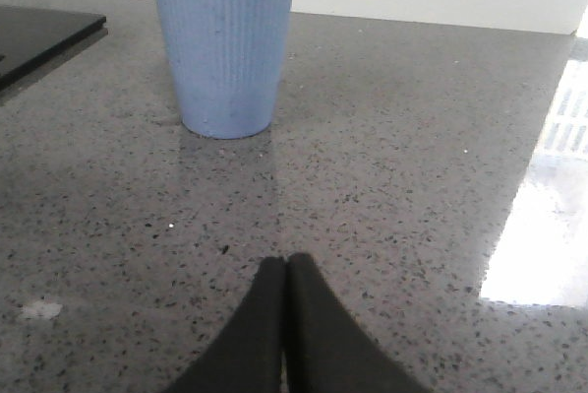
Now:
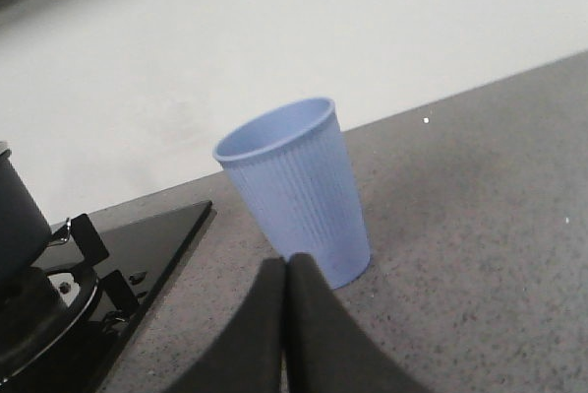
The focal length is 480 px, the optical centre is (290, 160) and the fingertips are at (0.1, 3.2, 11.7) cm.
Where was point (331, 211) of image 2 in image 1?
[253, 52]
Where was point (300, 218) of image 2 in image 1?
[218, 45]
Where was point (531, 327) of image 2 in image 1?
[408, 222]
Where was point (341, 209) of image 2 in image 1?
[264, 56]
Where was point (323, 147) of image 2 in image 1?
out of view
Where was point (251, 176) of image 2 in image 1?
out of view
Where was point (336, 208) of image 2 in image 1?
[260, 51]
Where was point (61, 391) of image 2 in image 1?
out of view
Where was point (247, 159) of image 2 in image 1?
out of view
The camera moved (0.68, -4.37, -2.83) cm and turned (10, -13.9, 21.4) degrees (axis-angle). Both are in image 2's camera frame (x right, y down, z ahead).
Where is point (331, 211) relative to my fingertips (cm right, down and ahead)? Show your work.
Match in image 1: (253, 52)
Lens distortion: small
Without the rotation = (253, 52) rotated by (-10, 13.9, -21.4) degrees = (346, 135)
Disparity in y = 135 − 211 = -76 px
Pixels from centre = 135 − 160 = -25 px
Depth = (focal length × move down − pixels from centre × move ahead) ÷ disparity = (480 × (-4.37) − (-25) × (-2.83)) ÷ (-76) = (-2097.6 − 70.75) ÷ (-76) = -2168.35 ÷ (-76) = 28.5 cm
Right of the camera = (x − centre x) × depth ÷ focal length = (331 − 290) × 28.5 ÷ 480 = 2.4 cm
Down from the camera = (y − centre y) × depth ÷ focal length = (211 − 160) × 28.5 ÷ 480 = 3.0 cm
Offset = (right, down, depth) − fingertips = (2.4, 3.0, 28.5) − (0.1, 3.2, 11.7) = (2.3, -0.2, 16.8) cm
If I closed now, would that point be between the fingertips? no
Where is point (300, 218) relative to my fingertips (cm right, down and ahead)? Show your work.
Match in image 1: (218, 45)
Lens distortion: small
Without the rotation = (218, 45) rotated by (-10, 13.9, -21.4) degrees = (313, 142)
Disparity in y = 142 − 218 = -76 px
Pixels from centre = 142 − 160 = -18 px
Depth = (focal length × move down − pixels from centre × move ahead) ÷ disparity = (480 × (-4.37) − (-18) × (-2.83)) ÷ (-76) = (-2097.6 − 50.94) ÷ (-76) = -2148.54 ÷ (-76) = 28.3 cm
Right of the camera = (x − centre x) × depth ÷ focal length = (300 − 290) × 28.3 ÷ 480 = 0.6 cm
Down from the camera = (y − centre y) × depth ÷ focal length = (218 − 160) × 28.3 ÷ 480 = 3.4 cm
Offset = (right, down, depth) − fingertips = (0.6, 3.4, 28.3) − (0.1, 3.2, 11.7) = (0.5, 0.2, 16.6) cm
If I closed now, would that point be between the fingertips? no
